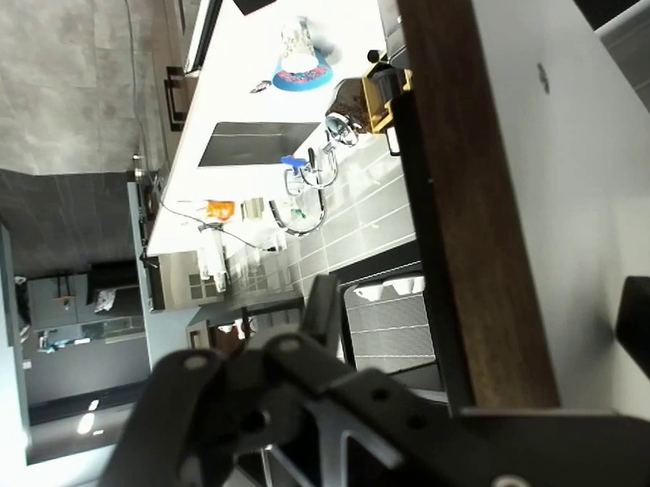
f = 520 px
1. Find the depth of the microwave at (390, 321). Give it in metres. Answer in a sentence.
The distance from the camera to the microwave at (390, 321) is 1.91 metres.
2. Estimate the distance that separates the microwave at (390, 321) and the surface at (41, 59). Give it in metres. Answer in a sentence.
The surface at (41, 59) lies at a distance from the microwave at (390, 321) of about 2.38 metres.
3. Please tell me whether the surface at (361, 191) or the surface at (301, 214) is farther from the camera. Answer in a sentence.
Of the pair the surface at (361, 191) and the surface at (301, 214), the one farther out is the surface at (301, 214).
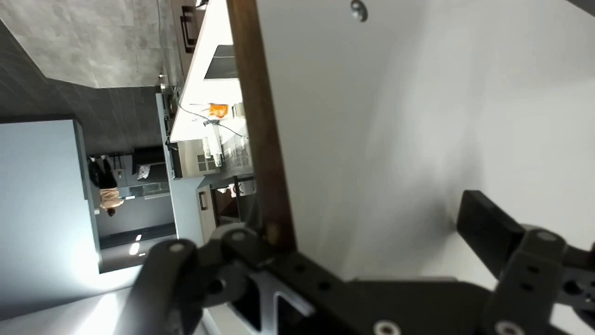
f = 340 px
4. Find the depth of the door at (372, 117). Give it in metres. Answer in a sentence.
The distance from the camera to the door at (372, 117) is 0.14 metres.
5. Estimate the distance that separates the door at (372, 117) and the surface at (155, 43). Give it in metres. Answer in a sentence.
The surface at (155, 43) lies at a distance from the door at (372, 117) of about 3.74 metres.
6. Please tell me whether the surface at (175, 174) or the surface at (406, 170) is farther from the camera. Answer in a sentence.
Of the pair the surface at (175, 174) and the surface at (406, 170), the one farther out is the surface at (175, 174).
